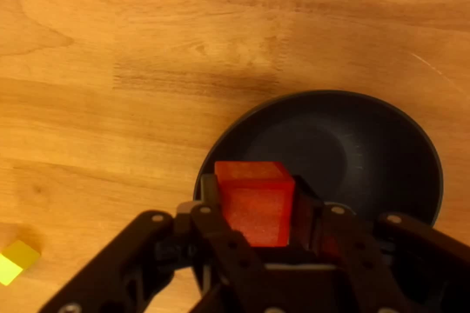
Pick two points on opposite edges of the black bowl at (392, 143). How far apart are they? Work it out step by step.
True span ≈ 14.2 cm
Edge pixels: (219, 138), (440, 165)
Span in the image = √((440 - 219)² + (165 - 138)²) = 223 px
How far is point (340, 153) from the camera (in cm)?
27.3
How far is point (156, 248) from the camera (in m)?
0.109
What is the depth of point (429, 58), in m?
0.242
